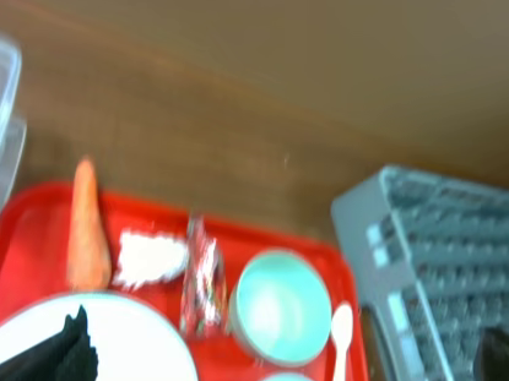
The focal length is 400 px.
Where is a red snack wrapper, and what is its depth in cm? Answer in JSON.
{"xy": [204, 298], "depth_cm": 42.1}
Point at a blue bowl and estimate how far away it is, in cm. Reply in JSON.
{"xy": [280, 301], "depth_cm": 47.7}
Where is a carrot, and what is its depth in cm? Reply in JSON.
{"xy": [90, 254], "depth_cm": 35.6}
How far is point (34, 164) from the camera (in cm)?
40.0
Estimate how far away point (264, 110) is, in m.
0.628
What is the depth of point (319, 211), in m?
0.590
